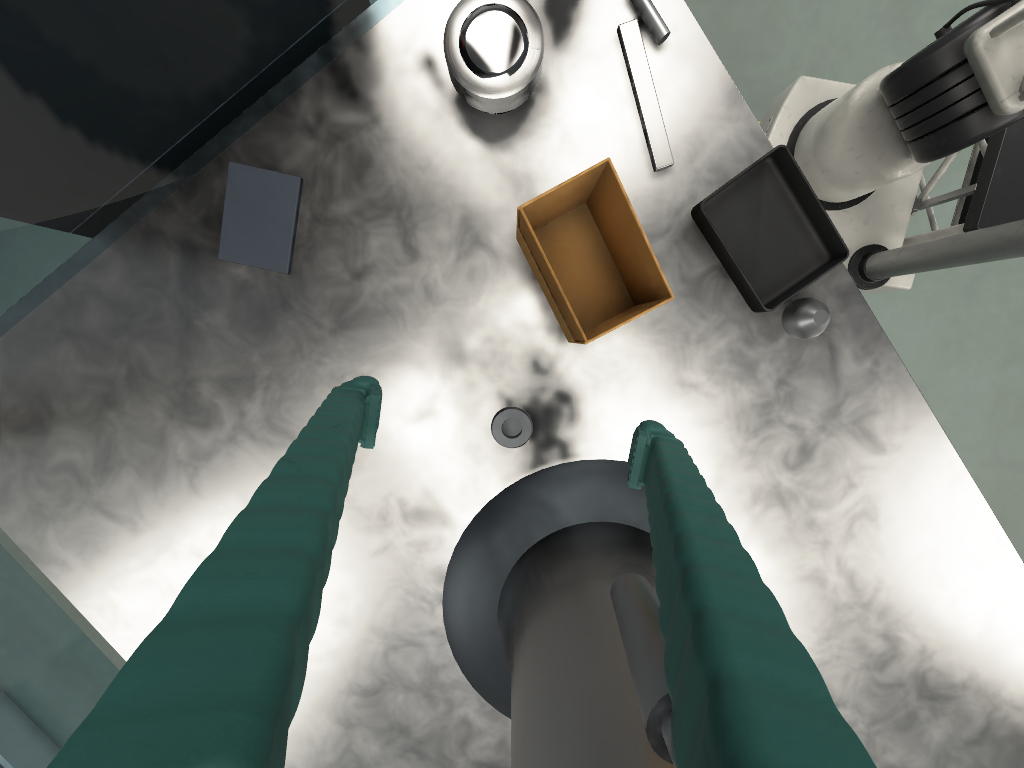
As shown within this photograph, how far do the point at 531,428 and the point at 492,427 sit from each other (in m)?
0.05

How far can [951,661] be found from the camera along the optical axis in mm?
566

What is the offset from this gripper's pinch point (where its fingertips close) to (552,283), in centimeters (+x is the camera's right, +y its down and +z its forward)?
(4.7, -14.1, 11.1)

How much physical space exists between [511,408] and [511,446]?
0.05 meters

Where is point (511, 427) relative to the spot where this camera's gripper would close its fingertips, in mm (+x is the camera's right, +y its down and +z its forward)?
(4, 25, 223)

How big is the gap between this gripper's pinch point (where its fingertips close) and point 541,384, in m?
0.22

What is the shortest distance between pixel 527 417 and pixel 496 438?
50 mm

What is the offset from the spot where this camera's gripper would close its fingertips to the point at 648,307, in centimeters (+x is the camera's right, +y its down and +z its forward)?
(14.5, -11.3, 9.8)

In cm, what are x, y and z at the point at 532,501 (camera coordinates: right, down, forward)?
(2.8, 15.8, 52.1)

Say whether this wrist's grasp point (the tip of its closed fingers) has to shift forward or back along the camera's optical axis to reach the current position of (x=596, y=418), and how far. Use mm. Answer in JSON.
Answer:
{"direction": "forward", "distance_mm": 221}

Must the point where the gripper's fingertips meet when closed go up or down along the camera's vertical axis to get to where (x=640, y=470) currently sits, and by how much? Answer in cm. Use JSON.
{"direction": "down", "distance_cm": 2.4}

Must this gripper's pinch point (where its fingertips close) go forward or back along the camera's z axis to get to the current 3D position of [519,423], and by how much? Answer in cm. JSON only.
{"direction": "forward", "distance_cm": 22.2}

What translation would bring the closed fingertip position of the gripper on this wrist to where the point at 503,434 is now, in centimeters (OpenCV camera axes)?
(-0.7, 3.3, 21.2)

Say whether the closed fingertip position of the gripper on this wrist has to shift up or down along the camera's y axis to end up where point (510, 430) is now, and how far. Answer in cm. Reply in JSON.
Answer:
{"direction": "down", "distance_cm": 2.9}

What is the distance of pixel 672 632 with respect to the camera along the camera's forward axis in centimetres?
10.3

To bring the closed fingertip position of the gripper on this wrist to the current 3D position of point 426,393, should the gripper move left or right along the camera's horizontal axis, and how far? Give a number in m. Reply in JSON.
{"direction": "left", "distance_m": 0.110}

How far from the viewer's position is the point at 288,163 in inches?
19.02

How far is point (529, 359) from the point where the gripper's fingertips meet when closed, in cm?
22.4

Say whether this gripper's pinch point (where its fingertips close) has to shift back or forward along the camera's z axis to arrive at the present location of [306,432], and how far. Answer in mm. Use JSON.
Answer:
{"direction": "back", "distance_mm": 137}

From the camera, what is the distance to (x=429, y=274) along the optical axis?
0.50 meters
